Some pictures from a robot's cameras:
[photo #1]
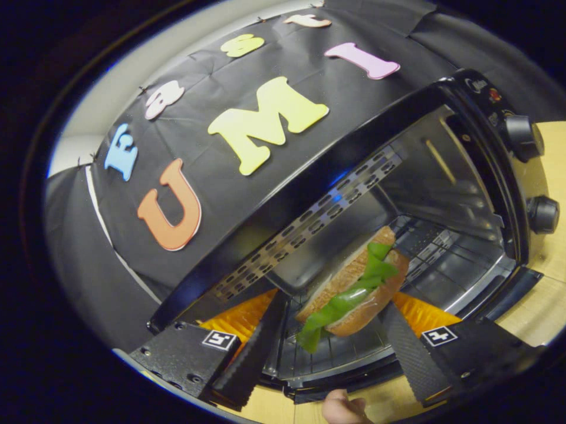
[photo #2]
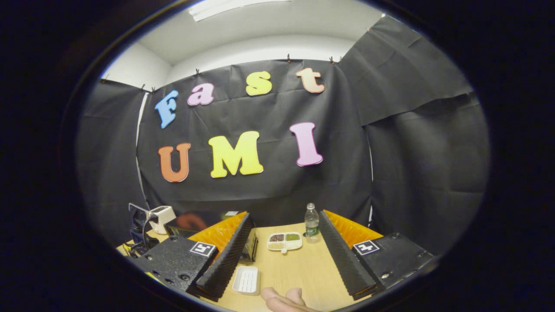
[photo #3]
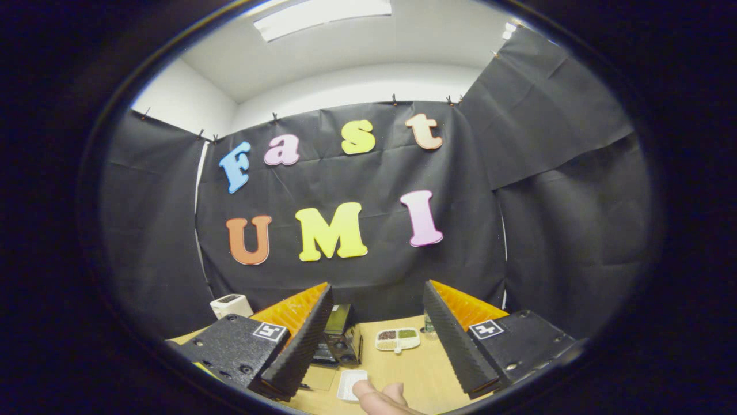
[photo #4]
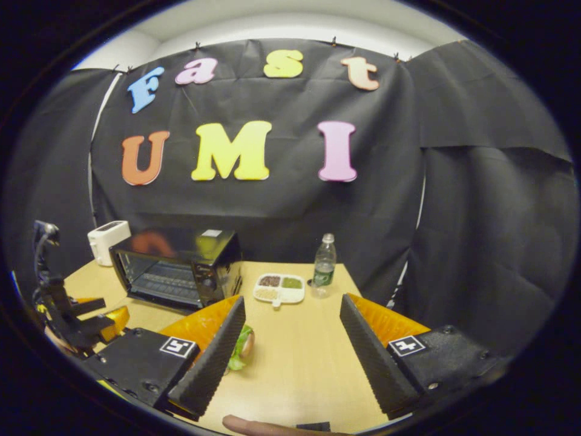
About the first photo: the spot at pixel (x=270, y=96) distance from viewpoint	22 inches
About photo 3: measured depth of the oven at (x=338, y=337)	16 inches
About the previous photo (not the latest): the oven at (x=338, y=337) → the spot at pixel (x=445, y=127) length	52 inches
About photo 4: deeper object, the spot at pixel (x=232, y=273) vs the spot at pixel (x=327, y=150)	the spot at pixel (x=327, y=150)
